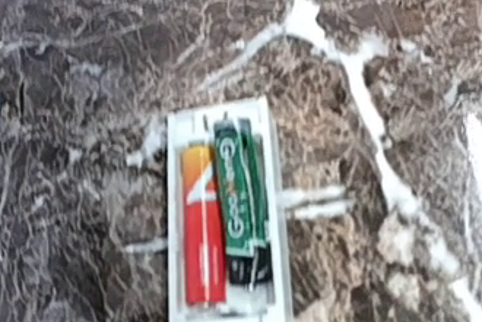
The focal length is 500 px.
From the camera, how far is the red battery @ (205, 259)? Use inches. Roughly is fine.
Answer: It's 5in away.
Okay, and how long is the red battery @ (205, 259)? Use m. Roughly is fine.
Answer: close to 0.04m
